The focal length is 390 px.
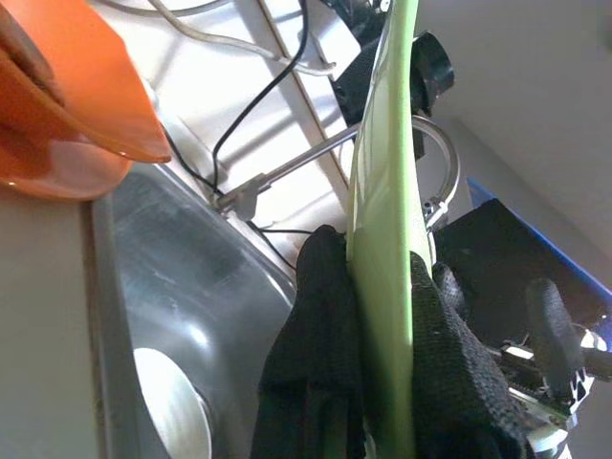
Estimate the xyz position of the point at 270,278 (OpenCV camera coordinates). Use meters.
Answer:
(-0.068, 0.080, 0.675)

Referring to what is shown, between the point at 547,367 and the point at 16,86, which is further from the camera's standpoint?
the point at 547,367

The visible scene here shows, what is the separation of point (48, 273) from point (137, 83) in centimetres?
19.0

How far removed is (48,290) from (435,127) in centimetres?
46.0

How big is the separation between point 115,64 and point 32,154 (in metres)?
0.13

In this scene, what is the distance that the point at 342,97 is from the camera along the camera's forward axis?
659mm

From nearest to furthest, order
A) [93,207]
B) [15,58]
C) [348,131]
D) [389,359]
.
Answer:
[389,359] → [15,58] → [93,207] → [348,131]

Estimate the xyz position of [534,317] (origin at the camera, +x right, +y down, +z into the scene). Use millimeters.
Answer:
(137, 51, 232)

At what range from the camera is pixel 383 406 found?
6.2 cm

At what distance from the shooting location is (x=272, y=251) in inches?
30.01

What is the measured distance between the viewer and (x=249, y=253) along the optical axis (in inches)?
24.61

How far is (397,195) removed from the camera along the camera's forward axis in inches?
2.46

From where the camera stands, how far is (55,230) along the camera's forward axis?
243 mm

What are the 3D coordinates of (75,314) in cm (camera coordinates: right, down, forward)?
(-13.4, 4.6, 21.9)

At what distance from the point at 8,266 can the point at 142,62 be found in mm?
323

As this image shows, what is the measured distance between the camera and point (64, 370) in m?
0.19

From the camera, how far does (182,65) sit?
45.8 cm

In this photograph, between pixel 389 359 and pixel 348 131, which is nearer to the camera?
pixel 389 359

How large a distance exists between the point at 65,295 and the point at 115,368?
0.05 meters

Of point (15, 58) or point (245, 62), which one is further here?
point (245, 62)

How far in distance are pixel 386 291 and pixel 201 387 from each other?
621 mm

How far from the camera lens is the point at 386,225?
0.06 metres

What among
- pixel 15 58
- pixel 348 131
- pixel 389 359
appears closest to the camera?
pixel 389 359
